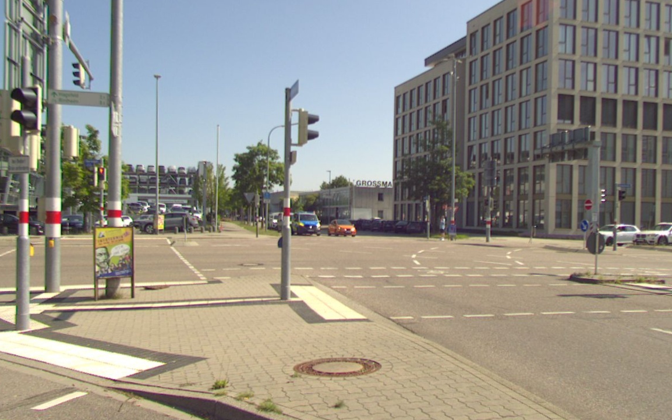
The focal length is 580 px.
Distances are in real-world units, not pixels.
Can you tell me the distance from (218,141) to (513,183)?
34103 mm

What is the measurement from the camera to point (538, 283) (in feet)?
46.2

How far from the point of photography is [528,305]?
33.5 ft

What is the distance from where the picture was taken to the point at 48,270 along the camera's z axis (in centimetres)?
1551

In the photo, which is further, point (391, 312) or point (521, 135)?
point (521, 135)

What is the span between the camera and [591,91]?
2419 inches

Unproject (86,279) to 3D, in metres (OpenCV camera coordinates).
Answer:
(-5.95, 1.62, 13.69)

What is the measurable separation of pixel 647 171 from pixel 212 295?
210 feet

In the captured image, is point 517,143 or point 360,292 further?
point 517,143

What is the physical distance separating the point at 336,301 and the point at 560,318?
3.60m

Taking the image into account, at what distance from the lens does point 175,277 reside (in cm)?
1430

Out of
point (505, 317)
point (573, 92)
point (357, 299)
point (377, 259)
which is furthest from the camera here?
point (573, 92)

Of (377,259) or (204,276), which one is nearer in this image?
(204,276)

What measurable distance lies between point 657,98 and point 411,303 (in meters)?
64.6

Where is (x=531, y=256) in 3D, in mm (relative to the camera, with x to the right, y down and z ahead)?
(8583, 1990, 25704)

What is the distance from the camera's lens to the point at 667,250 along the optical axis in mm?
31761

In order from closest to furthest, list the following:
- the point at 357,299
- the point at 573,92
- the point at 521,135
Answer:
the point at 357,299 → the point at 573,92 → the point at 521,135

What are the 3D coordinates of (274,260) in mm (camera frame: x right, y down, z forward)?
(-2084, 1661, 19558)

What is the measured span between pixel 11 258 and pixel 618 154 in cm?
5971

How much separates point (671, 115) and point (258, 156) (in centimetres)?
4589

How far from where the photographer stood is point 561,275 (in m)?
16.9

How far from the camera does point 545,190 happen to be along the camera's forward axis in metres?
60.0

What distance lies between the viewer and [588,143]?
32938 millimetres
